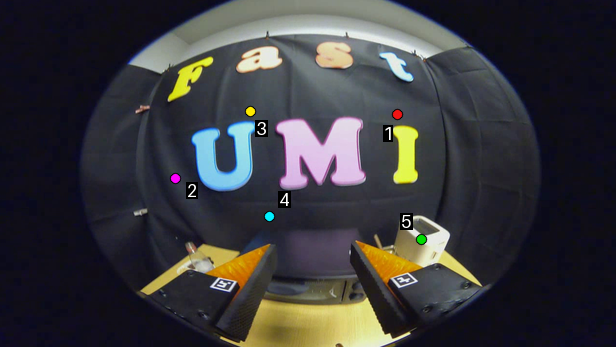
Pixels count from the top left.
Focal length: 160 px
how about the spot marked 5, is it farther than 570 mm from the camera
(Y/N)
N
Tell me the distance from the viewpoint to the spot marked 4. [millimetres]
640
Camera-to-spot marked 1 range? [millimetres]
622
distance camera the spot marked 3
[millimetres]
598
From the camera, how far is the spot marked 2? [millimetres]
589
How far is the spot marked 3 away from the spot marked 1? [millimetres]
667
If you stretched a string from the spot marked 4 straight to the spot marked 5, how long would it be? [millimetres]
590
